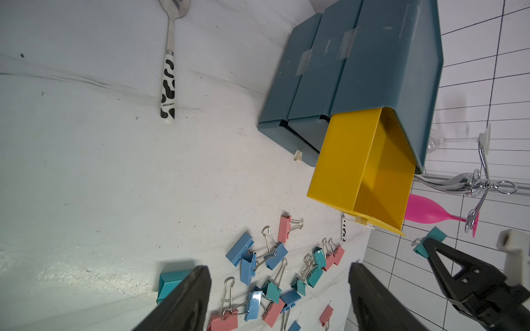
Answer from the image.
Horizontally, the matching spoon at (169, 71) is offset from the gripper to the left.
To point right at the matching spoon at (169, 71), the image-frame shift for the gripper is up.
The gripper's remaining advance to be level with the matching spoon at (169, 71) is 20.0cm.
